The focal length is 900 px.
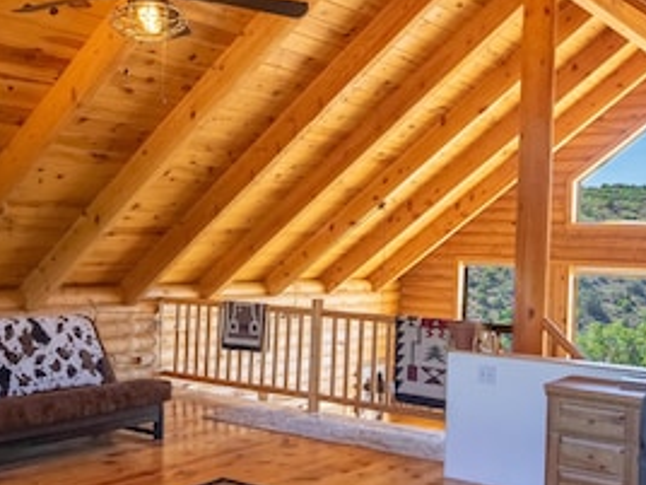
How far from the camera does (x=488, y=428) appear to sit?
5.55m

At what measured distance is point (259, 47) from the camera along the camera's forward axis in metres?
5.54

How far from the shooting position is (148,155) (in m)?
6.17

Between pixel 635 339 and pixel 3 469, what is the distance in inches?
265

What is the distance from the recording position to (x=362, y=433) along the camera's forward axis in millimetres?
6670

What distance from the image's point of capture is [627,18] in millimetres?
6847

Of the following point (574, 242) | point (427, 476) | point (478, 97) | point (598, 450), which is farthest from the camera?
point (574, 242)

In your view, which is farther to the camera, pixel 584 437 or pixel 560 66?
pixel 560 66

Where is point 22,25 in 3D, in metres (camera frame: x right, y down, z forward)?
(-1.61, -1.17, 4.66)

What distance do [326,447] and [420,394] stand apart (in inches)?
38.6

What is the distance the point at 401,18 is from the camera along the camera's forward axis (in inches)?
247

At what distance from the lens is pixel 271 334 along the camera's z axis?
8590mm

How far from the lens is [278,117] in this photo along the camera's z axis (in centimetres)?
686

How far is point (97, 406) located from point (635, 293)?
20.2ft

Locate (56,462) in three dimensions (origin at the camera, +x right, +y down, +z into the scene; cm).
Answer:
(-169, 140, 555)

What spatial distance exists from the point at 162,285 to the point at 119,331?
0.69 meters

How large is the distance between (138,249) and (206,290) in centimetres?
128

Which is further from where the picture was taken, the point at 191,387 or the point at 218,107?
the point at 191,387

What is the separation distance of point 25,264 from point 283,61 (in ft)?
8.53

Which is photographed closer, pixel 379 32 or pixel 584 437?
pixel 584 437

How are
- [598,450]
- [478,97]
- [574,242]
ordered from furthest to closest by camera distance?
1. [574,242]
2. [478,97]
3. [598,450]

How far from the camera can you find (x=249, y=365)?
9.05 meters

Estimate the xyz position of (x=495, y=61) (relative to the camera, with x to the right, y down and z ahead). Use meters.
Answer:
(1.48, -1.58, 8.06)
